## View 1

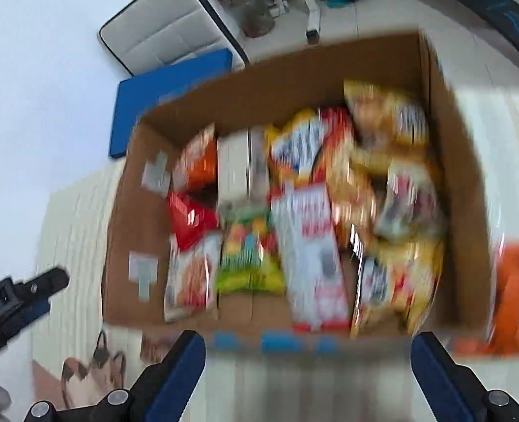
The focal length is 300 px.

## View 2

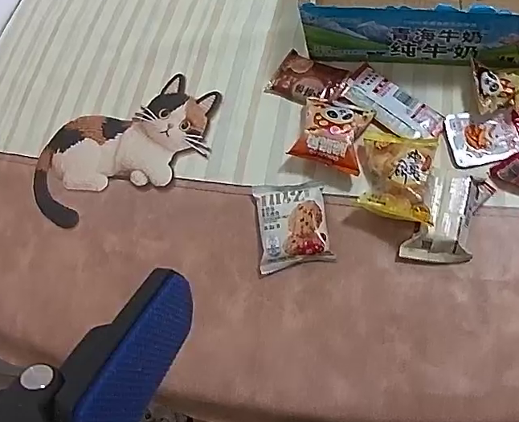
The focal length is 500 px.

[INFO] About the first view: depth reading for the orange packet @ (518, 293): 17 centimetres
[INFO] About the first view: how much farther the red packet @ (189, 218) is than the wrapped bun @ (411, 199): 13 centimetres
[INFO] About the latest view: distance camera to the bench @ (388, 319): 52 centimetres
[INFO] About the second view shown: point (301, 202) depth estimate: 59 centimetres
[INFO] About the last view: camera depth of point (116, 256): 62 centimetres
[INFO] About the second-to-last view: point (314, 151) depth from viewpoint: 27 centimetres
